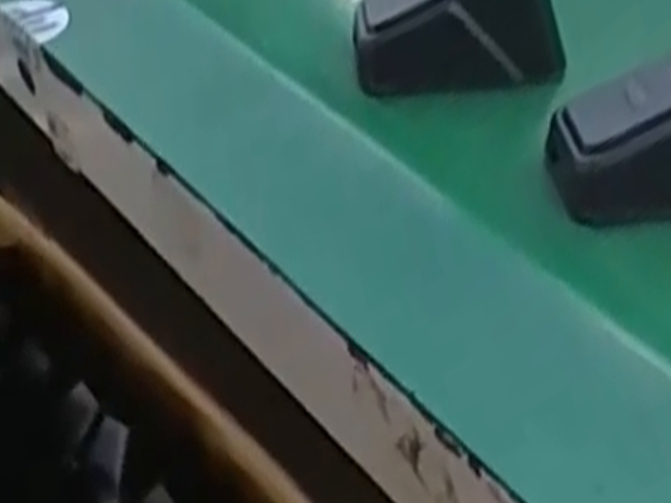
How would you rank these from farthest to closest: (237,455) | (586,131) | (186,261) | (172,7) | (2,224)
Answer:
(2,224), (237,455), (172,7), (186,261), (586,131)

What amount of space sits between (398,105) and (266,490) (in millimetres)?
321

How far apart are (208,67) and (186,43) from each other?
0.013m

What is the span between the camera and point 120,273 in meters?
1.073

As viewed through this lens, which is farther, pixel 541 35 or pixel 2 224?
pixel 2 224

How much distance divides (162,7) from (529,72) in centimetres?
13.9

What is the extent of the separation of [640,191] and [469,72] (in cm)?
8.5

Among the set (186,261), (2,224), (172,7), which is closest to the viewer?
(186,261)

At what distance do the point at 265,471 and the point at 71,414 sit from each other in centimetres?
12.5

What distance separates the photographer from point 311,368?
1.090 feet

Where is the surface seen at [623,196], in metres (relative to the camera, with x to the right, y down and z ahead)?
(0.081, -0.015, 0.334)

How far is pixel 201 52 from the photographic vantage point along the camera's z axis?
1.459ft

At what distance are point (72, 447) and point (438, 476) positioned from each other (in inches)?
17.92

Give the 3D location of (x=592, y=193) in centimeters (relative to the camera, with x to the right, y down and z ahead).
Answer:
(7.2, -1.6, 33.3)

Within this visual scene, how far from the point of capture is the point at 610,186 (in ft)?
1.086

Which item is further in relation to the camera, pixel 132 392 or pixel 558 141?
pixel 132 392

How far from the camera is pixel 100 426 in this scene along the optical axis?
0.679 metres

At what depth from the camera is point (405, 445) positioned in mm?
294

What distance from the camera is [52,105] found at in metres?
0.436

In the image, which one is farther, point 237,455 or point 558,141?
point 237,455

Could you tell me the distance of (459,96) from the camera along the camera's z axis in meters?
0.395

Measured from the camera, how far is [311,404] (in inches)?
13.33

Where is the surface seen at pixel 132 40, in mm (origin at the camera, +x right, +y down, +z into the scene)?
(-75, -78, 441)
